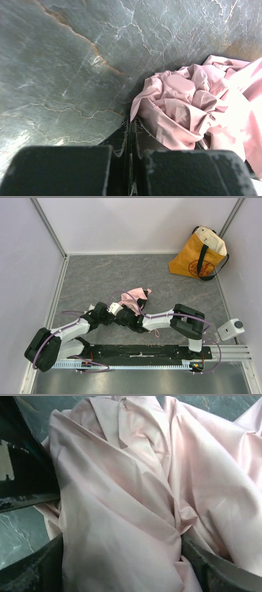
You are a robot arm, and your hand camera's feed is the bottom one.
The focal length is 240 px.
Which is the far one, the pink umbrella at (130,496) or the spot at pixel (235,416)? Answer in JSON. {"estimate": "spot at pixel (235,416)"}
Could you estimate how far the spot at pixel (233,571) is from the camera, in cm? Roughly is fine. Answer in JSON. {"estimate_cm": 8}
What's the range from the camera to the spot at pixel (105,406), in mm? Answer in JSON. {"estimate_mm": 131}
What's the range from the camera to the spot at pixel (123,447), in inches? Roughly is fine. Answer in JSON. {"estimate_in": 5}
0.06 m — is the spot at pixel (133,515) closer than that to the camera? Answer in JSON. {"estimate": false}
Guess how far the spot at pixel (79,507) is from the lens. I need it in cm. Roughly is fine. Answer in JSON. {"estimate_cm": 11}
